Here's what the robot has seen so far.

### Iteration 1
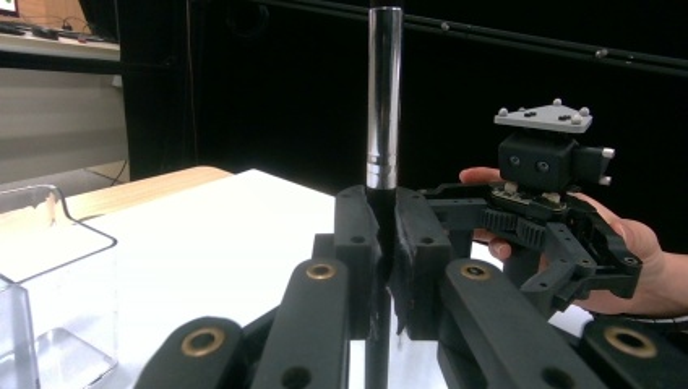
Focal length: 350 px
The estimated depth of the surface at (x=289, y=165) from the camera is 138.1 centimetres.
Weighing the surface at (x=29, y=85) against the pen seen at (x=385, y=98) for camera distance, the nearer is the pen seen at (x=385, y=98).
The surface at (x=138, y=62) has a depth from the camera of 114.1 centimetres.
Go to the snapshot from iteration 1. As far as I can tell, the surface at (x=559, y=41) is 90.3 centimetres from the camera.

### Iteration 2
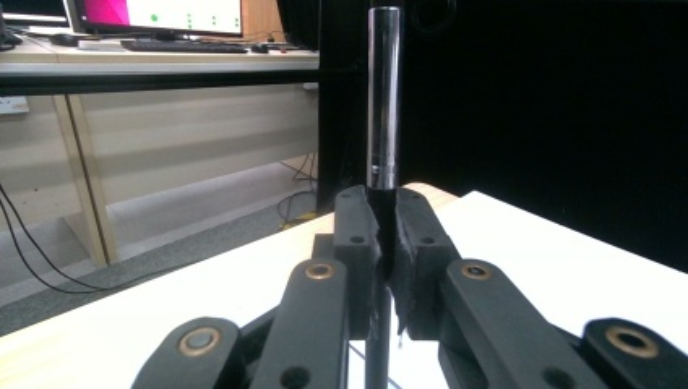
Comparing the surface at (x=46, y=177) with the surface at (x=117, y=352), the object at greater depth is the surface at (x=46, y=177).
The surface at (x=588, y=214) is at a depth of 104.0 centimetres.
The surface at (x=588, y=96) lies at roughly 95.9 centimetres from the camera.
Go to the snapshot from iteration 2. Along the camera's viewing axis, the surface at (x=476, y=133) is 123.4 centimetres out.
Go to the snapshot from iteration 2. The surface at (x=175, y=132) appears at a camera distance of 130.6 centimetres.
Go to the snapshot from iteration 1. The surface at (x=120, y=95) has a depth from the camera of 151.2 centimetres.
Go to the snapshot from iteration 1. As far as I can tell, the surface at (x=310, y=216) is 46.4 centimetres from the camera.
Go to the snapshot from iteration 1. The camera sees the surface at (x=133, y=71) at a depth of 111.3 centimetres.
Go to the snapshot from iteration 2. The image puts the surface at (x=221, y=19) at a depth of 149.3 centimetres.
